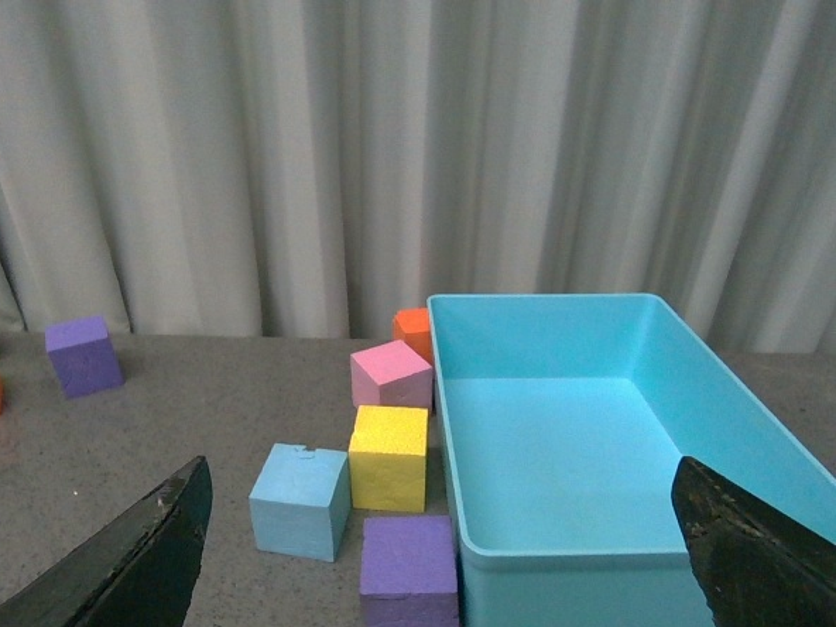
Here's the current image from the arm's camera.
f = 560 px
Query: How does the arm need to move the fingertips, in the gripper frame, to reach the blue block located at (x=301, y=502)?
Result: Left by 6.8 centimeters; down by 22.7 centimeters; forward by 21.4 centimeters
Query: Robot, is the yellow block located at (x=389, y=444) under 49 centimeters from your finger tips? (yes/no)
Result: Yes
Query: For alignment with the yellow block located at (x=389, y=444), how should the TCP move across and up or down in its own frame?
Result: Left by 0.6 centimeters; down by 21.8 centimeters
